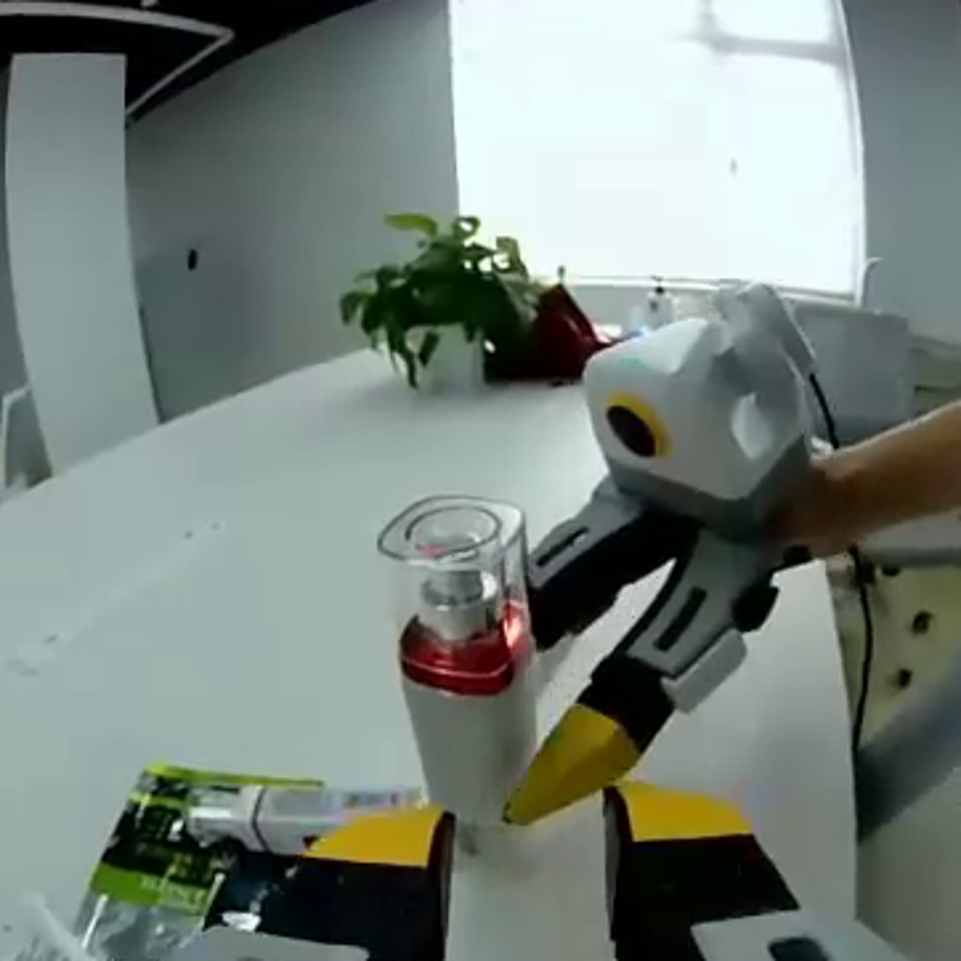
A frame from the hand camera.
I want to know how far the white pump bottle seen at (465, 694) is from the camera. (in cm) 16.6
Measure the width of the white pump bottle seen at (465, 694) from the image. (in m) 0.044
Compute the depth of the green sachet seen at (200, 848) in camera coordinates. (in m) 0.218
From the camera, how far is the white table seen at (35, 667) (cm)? 34.4
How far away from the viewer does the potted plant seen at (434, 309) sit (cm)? 93.5
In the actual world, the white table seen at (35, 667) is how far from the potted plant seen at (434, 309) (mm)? 827
